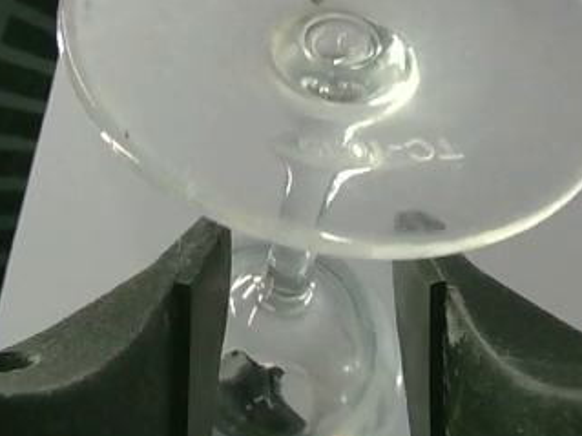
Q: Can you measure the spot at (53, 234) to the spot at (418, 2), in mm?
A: It's about 652 millimetres.
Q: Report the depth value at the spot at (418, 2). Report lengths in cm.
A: Its depth is about 15.8 centimetres.
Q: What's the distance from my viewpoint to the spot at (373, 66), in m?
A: 0.148 metres, roughly.
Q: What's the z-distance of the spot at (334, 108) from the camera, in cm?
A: Approximately 14.2 centimetres.
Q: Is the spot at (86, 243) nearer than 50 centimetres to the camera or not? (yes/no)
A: No
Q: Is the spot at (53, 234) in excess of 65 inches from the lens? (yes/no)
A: No
